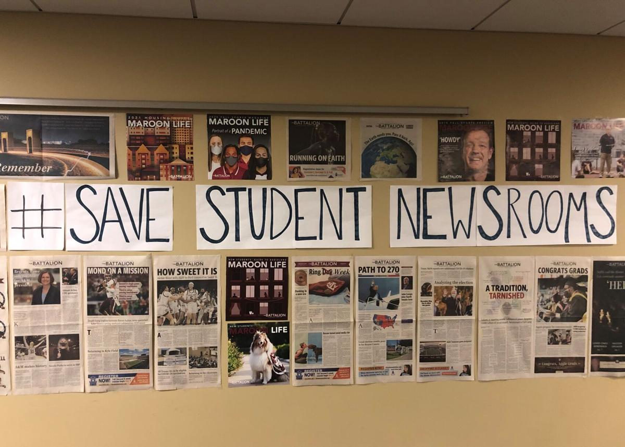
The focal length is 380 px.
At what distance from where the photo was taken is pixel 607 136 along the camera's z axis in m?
1.46

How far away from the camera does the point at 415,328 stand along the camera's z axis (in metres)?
1.44

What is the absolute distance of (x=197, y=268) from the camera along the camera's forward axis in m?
1.37

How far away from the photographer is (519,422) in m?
1.46

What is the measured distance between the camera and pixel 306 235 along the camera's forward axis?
4.57 ft

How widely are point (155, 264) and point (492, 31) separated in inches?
58.7

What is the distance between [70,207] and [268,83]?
809 millimetres

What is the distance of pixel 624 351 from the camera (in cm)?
148

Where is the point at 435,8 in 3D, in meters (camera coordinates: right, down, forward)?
(0.40, -0.70, 1.26)

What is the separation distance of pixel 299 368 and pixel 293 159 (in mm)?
757

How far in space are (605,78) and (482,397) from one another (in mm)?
1290

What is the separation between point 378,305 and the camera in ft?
4.66

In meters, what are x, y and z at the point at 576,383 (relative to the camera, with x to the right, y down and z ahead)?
(1.01, 0.61, 1.47)

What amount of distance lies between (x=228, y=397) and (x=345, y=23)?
1.40 meters

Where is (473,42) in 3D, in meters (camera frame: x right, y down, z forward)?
(0.59, -0.67, 1.42)

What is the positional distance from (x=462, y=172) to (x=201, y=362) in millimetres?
1174

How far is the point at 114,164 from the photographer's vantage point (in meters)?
1.33

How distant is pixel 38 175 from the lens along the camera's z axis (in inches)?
51.6
